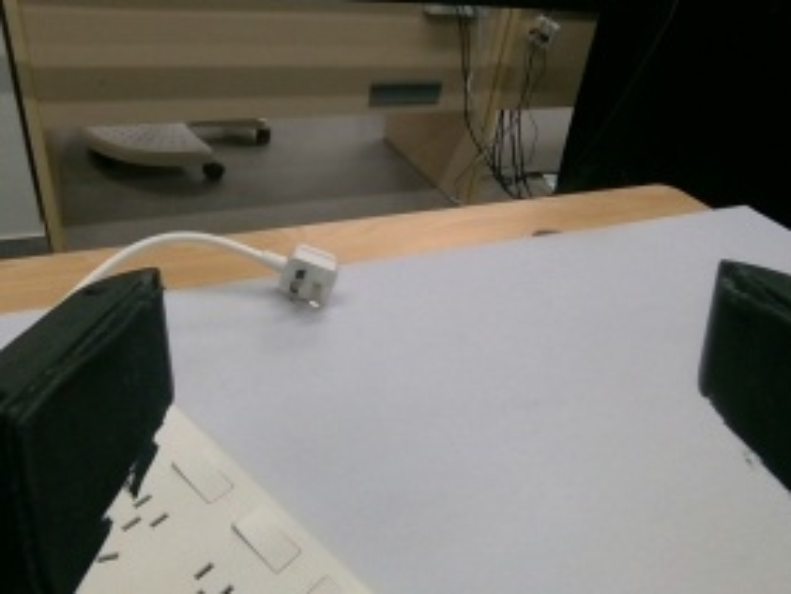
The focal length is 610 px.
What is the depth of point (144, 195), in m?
1.747
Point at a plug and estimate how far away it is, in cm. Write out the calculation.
Pixel: (311, 268)
Edges: (300, 299), (317, 248)
Size in pixels = √((317 − 300)² + (299 − 248)²) = 54 px
Actual size ≈ 3.8 cm
Depth = focal length × actual size / size in pixels = 610 × 3.8 / 54 = 42.9 cm
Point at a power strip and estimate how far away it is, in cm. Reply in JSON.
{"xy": [204, 539], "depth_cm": 25.4}
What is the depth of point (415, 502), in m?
0.309
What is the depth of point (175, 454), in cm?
28.6
